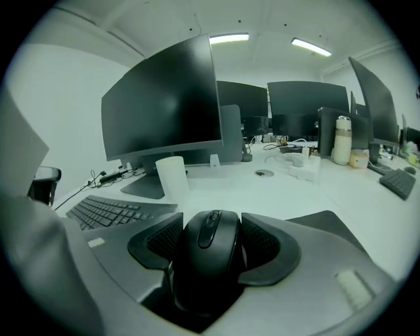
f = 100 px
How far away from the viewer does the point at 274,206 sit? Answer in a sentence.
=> Along the camera's viewing axis, the point at 274,206 is 6.6 in out.
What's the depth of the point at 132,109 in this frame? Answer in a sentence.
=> The distance between the lens and the point at 132,109 is 9.4 in.
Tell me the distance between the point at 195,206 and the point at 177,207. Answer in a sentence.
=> Measured point to point, the point at 195,206 and the point at 177,207 are 1.6 in apart.
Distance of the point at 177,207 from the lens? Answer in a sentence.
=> The z-distance from the camera to the point at 177,207 is 7.3 in.
